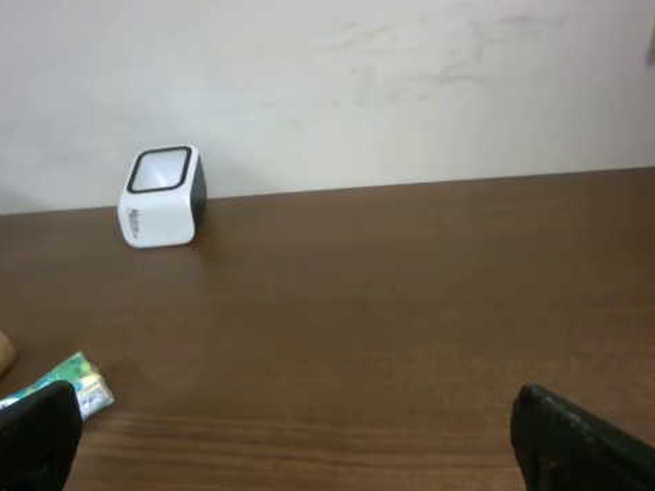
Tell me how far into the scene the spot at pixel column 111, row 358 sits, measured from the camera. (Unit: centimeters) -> 36.2 cm
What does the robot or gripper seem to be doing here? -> It seems to be getting ready to handle items on a table, though nothing is in its grip yet.
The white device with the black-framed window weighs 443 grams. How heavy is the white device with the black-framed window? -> The white device weighs 443 grams.
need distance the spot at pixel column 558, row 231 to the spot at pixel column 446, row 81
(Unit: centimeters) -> 22.6 cm
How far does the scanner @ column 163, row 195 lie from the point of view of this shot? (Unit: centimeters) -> 50.8 cm
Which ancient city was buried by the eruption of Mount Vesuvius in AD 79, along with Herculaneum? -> Pompeii
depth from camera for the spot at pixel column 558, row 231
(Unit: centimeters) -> 48.5 cm
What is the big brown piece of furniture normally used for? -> Putting things on
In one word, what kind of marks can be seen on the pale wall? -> Smudges
